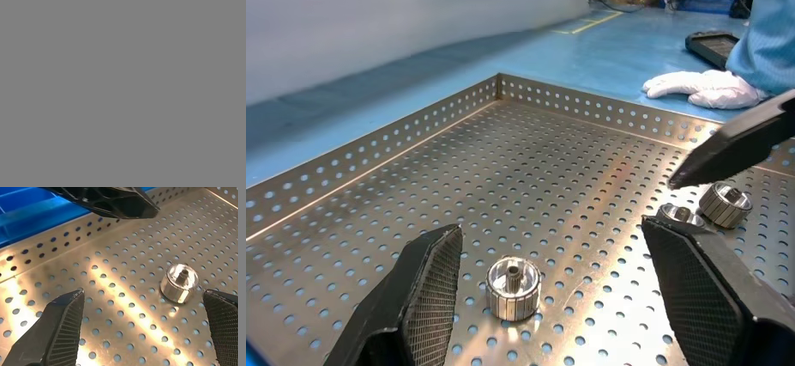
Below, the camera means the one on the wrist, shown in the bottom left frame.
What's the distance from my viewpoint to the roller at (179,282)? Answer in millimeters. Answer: It's about 224 mm away.
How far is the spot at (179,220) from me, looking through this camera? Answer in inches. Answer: I'd estimate 12.9 in.
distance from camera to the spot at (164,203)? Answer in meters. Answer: It's roughly 0.341 m from the lens.
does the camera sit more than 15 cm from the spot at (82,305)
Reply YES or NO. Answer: NO
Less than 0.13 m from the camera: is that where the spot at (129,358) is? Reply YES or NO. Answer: NO
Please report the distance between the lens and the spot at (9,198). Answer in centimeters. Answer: That's 26.2 cm.
